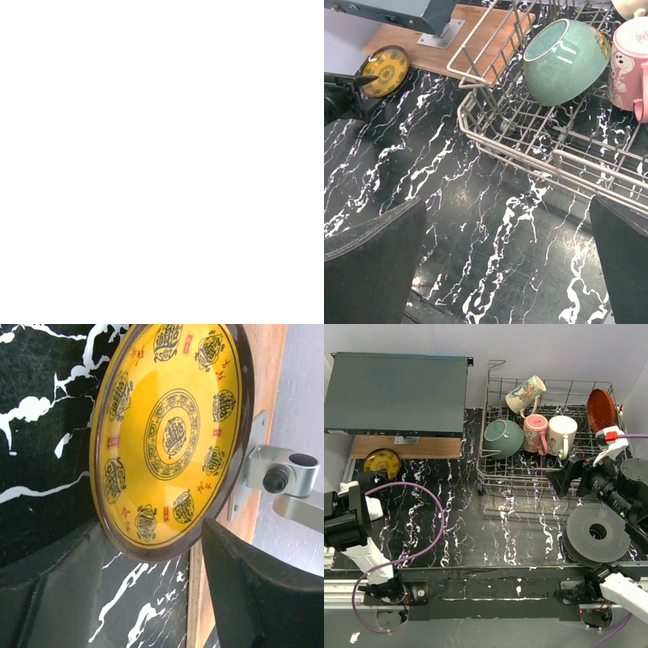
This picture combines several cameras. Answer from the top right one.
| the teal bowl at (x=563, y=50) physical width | 0.139 m |
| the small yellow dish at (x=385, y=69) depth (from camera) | 0.746 m |
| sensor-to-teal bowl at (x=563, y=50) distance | 0.437 m |
